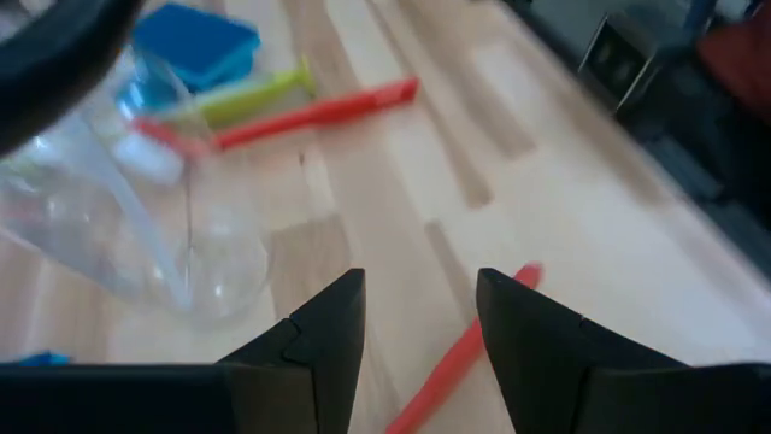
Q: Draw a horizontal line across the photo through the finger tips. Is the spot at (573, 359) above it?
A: No
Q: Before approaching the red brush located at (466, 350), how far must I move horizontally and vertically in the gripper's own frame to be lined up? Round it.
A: Right by 3 cm, then down by 6 cm
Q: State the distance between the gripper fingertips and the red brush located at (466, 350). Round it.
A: Roughly 9 cm
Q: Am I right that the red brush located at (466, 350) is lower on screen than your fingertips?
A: Yes
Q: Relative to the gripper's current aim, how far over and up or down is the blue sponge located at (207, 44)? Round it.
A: Left by 15 cm, then up by 8 cm
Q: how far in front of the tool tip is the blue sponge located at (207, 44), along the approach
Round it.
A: Roughly 22 cm
